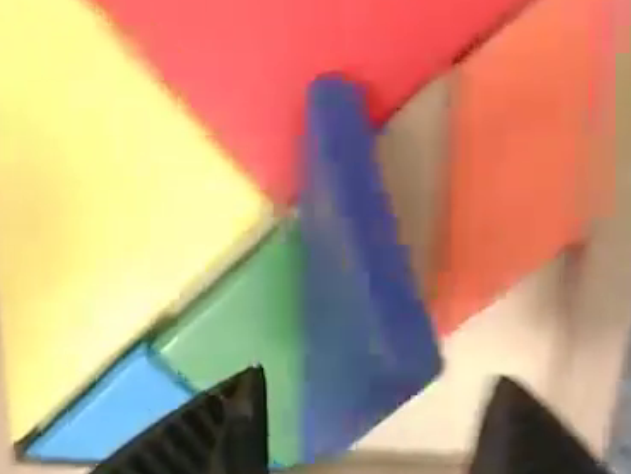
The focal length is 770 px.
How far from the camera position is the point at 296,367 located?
5.41 inches

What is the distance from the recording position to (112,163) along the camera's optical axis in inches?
5.17

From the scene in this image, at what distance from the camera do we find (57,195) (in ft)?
0.440

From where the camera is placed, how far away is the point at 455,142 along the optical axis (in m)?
0.126

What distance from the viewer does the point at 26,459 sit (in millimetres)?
150

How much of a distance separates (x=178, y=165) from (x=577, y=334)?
7.4 cm

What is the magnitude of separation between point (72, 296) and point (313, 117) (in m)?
0.056

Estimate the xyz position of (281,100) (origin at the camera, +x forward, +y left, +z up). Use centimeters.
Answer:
(12.5, 0.5, 2.2)

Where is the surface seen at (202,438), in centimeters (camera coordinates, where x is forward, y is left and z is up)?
(10.4, 1.5, -2.7)

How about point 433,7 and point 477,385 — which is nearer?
point 433,7

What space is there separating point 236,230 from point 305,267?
14 millimetres

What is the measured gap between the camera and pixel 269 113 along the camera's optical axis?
4.96 inches

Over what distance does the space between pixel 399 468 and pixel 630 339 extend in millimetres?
49

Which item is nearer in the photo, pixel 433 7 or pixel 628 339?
pixel 433 7

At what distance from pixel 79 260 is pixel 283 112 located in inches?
1.79

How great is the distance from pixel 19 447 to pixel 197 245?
0.056m

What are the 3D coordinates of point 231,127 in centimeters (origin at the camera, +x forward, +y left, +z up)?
(12.7, 1.4, 1.8)

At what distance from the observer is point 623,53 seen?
0.393 ft

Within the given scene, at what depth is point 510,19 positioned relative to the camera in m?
0.118

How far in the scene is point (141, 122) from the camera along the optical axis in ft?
0.422
